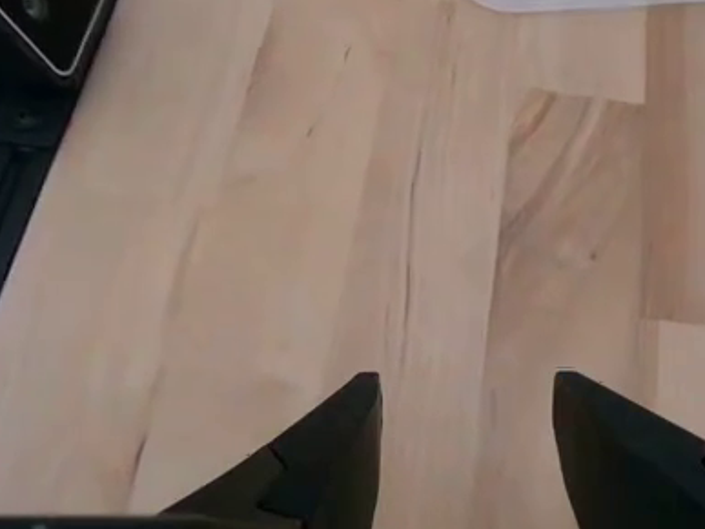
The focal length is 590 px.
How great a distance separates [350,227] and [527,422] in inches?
3.27

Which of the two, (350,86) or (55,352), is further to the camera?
(350,86)

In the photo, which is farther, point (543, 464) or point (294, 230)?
point (294, 230)

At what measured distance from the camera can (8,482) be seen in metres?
0.176

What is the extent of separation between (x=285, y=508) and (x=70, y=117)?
0.653ft

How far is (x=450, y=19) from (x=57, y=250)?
0.525ft

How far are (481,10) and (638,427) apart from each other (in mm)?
190

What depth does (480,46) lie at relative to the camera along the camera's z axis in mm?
218

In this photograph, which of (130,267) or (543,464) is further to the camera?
(130,267)

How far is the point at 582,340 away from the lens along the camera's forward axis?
175 millimetres

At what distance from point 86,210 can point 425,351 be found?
0.396 ft

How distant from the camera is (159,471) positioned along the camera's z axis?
0.173 meters

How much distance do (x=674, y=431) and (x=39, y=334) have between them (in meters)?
0.181

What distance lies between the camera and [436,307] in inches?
7.21

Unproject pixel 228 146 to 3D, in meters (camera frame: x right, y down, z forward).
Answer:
(-0.042, -0.040, 0.211)

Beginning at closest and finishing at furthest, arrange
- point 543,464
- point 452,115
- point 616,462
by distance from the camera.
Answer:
point 616,462 < point 543,464 < point 452,115

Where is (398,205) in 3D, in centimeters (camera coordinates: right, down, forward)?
(1.6, -2.0, 19.7)

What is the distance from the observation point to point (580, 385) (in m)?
0.095

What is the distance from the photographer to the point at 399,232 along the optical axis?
0.635 feet

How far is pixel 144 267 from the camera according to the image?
0.197 meters

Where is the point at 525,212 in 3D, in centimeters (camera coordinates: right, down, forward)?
(5.8, -1.7, 19.2)

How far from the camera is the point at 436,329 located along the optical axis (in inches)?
7.11

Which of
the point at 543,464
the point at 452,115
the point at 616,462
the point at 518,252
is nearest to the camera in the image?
the point at 616,462
